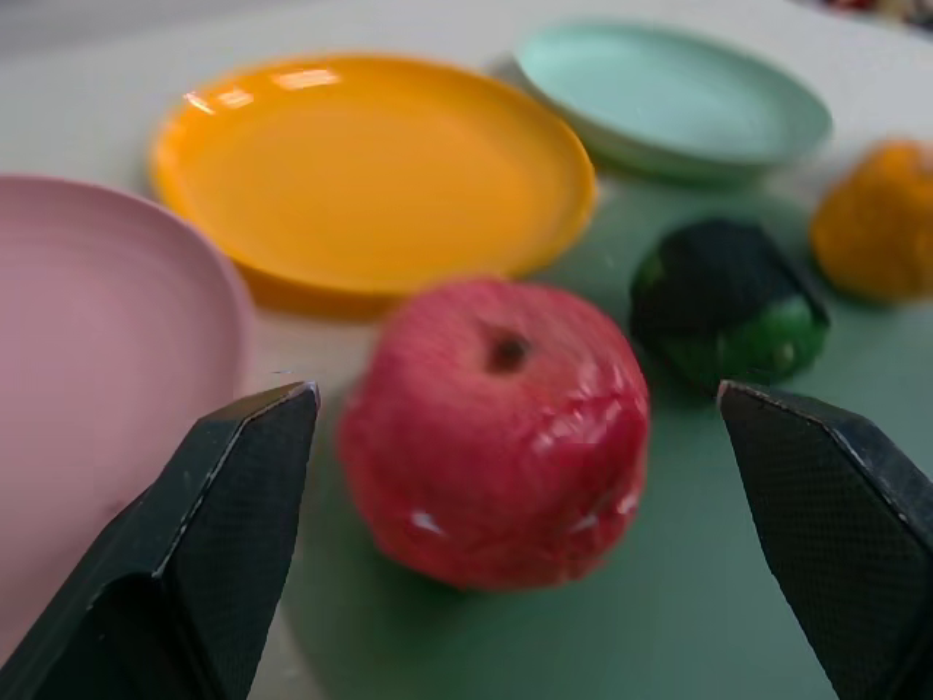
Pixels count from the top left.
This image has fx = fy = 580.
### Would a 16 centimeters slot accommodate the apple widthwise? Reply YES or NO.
YES

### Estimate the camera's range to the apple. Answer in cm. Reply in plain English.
About 11.1 centimeters from the camera.

